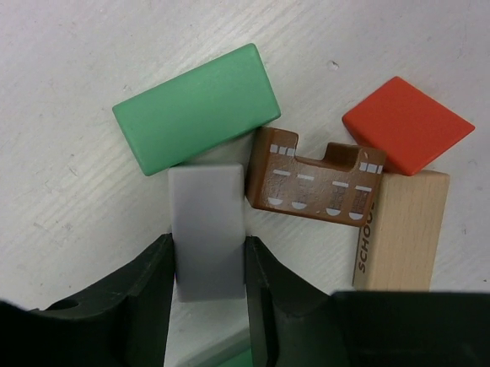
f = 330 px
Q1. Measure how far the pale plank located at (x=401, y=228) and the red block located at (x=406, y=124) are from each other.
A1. about 2 in

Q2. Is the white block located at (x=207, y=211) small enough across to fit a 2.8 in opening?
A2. yes

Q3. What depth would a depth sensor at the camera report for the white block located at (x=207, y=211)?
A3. about 5 in

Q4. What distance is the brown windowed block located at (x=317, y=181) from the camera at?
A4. about 5 in

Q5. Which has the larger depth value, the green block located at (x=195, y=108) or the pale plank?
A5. the pale plank

